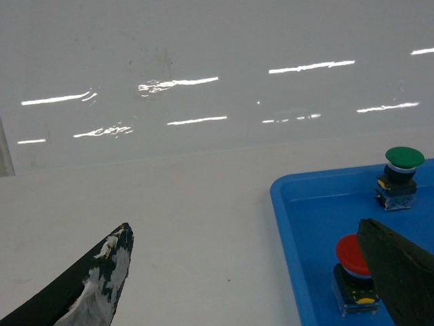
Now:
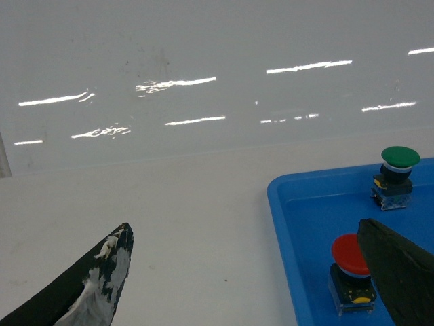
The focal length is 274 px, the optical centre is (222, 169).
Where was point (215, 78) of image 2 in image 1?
[217, 78]
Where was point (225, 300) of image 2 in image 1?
[228, 300]
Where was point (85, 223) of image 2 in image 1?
[87, 222]
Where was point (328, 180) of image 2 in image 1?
[331, 180]
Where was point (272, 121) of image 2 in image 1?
[274, 121]
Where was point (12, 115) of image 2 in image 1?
[15, 114]
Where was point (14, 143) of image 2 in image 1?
[18, 142]
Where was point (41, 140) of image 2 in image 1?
[44, 140]
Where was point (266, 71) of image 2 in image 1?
[269, 71]
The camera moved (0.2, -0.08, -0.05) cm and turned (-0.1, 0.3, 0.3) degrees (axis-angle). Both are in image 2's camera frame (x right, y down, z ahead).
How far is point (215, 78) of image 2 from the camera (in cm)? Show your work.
In image 1: (217, 78)
Lens distortion: small
Corrected for the turn = (217, 78) rotated by (0.1, -0.3, -0.3) degrees = (215, 77)
Disparity in y = 77 - 78 = -1 px, too small to triangulate
Depth by eye ~ 50.7 cm
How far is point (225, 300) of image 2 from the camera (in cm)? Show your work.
In image 1: (228, 300)
Lens distortion: small
Corrected for the turn = (228, 300) rotated by (0.1, -0.3, -0.3) degrees = (227, 299)
Disparity in x = 227 - 225 = 2 px, too small to triangulate
Depth by eye ~ 28.1 cm
